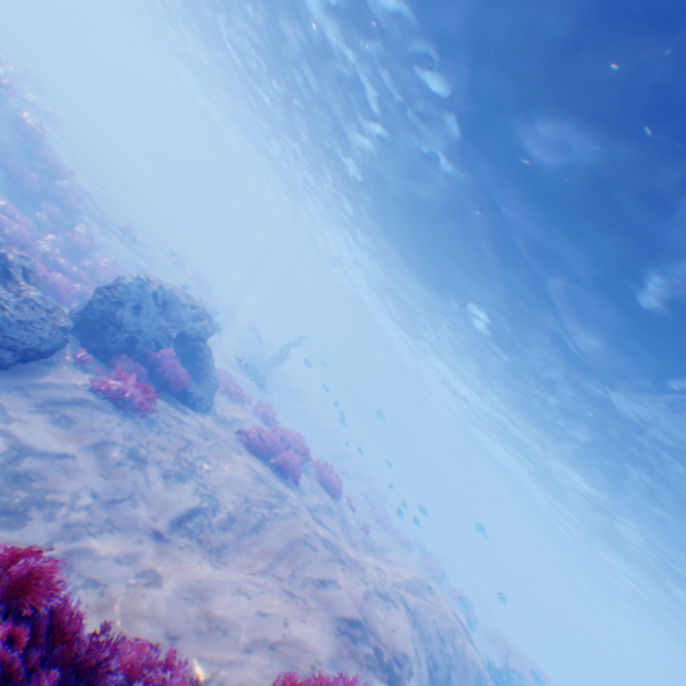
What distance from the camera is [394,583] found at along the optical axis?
9.03m

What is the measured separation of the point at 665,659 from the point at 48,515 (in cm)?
6608

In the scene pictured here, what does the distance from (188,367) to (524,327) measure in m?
14.4

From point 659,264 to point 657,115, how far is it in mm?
3675

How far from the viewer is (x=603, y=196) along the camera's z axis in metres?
9.13

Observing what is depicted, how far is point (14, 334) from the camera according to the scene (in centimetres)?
642

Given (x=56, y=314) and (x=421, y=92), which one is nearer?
(x=56, y=314)

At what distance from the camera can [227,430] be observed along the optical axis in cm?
1186

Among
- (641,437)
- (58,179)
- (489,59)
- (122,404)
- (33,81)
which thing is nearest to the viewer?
(122,404)

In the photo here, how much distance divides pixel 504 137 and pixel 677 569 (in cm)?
2640

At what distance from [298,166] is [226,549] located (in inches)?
1193

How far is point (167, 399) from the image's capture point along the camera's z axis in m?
10.1

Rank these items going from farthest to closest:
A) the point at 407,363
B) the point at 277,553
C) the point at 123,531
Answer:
the point at 407,363 → the point at 277,553 → the point at 123,531

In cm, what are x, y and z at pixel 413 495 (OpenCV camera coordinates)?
(1299, 2845, 7034)

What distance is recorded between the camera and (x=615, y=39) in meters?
6.71

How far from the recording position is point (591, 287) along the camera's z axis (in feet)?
38.4

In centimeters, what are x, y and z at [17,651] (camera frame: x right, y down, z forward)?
(-176, 166, 199)

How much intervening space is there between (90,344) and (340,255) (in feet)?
114

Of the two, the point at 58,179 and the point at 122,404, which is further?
the point at 58,179

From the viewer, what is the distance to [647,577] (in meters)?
28.0

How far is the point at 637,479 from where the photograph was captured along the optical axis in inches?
715

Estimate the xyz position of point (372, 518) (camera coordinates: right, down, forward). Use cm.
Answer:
(187, 1137, 2436)

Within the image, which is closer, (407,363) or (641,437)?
(641,437)
